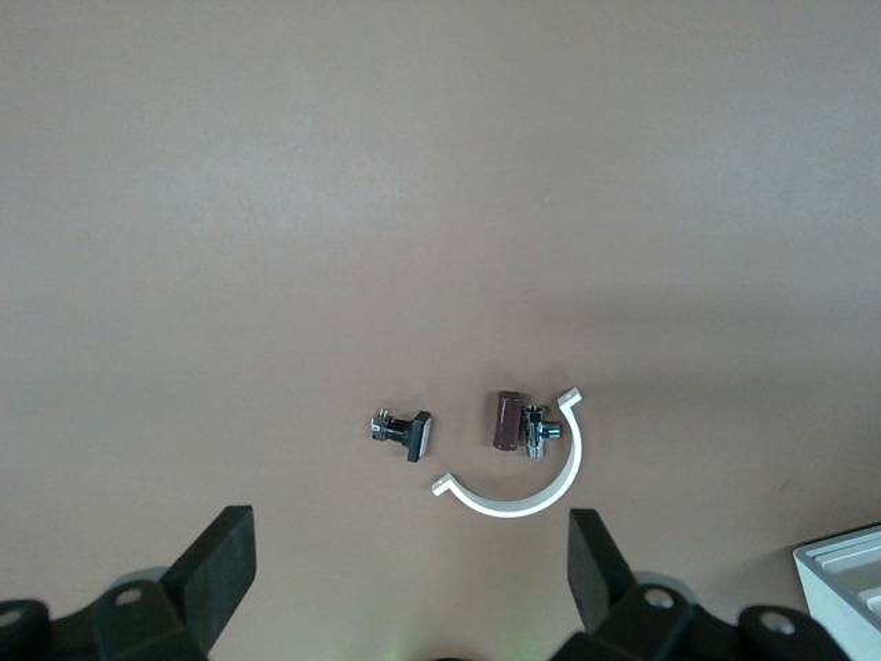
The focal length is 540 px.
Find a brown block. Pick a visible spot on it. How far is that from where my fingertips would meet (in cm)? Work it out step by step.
Where the fingertips would meet: at (411, 538), depth ≈ 16.4 cm
Brown block: at (504, 422), depth ≈ 58.3 cm
Forward = object depth - fingertip depth = 58.3 - 16.4 = 41.9 cm
Right of the fingertips ≈ 7.5 cm
Down from the fingertips ≈ 3.1 cm
Total distance = sqrt(forward^2 + right^2 + down^2) = sqrt(41.9^2 + 7.5^2 + 3.1^2) = 42.7 cm
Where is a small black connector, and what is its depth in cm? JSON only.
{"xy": [406, 433], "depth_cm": 59.3}
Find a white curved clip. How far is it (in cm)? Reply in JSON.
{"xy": [552, 492], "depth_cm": 60.2}
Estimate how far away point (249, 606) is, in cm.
66.5
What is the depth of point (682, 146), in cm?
54.6
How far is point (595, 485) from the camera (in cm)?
61.7
